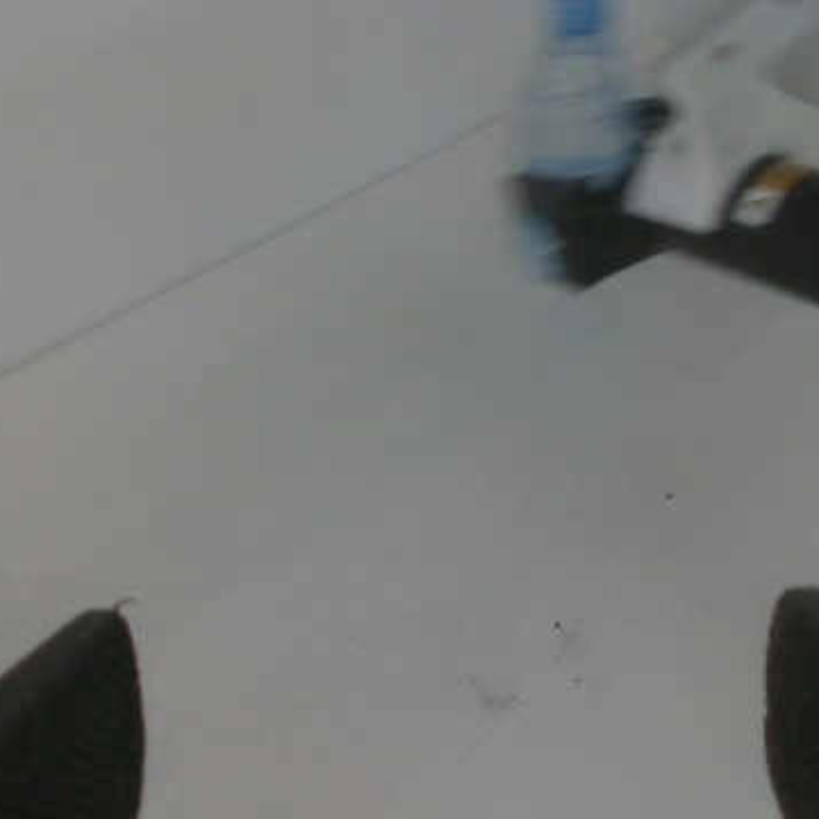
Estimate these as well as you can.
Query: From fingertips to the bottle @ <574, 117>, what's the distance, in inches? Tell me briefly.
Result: The bottle @ <574, 117> lies roughly 16.4 in from the fingertips.
